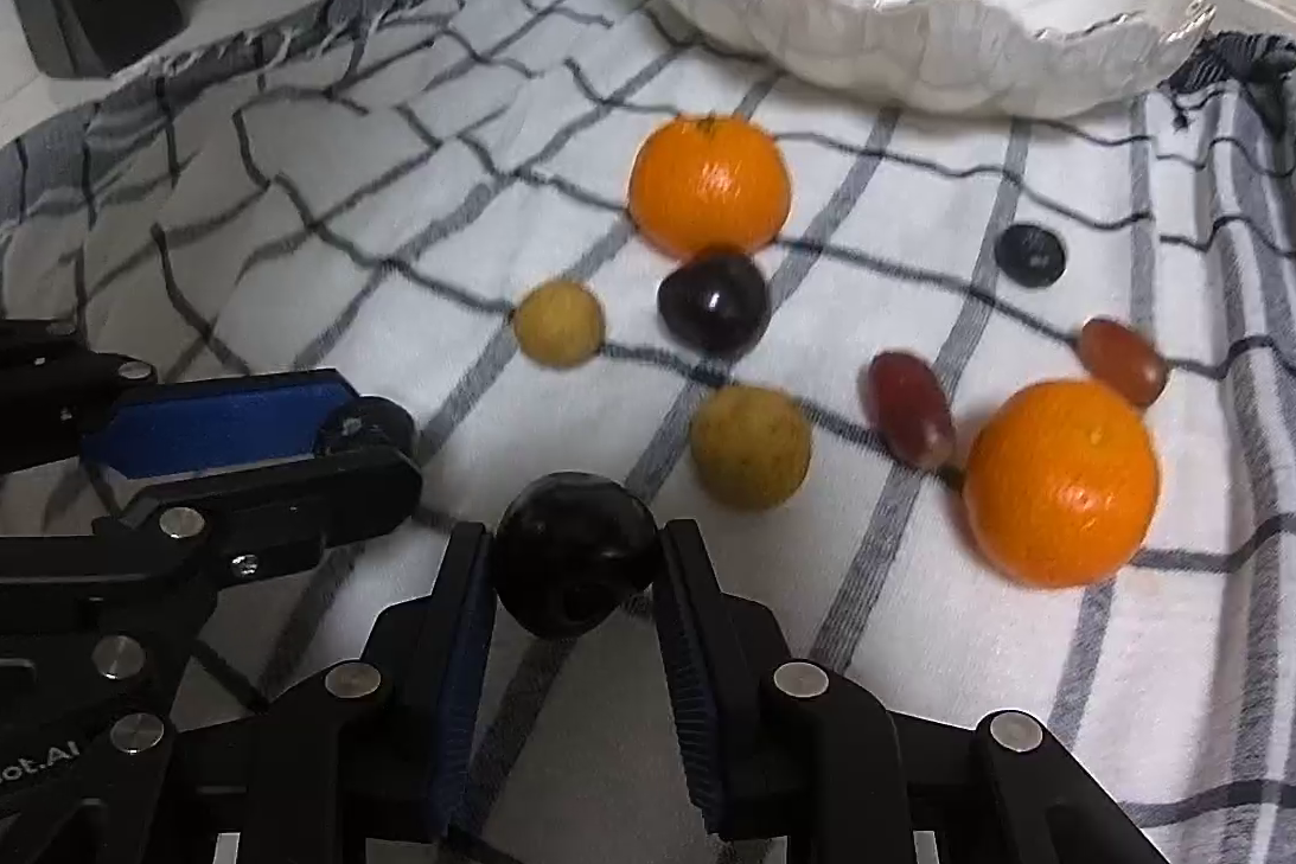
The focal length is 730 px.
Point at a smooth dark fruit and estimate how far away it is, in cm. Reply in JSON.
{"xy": [573, 548], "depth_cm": 11.1}
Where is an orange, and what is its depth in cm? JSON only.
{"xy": [1060, 473], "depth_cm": 11.7}
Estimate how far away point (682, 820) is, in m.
0.114
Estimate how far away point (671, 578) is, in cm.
10.3
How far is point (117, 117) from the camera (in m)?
0.349
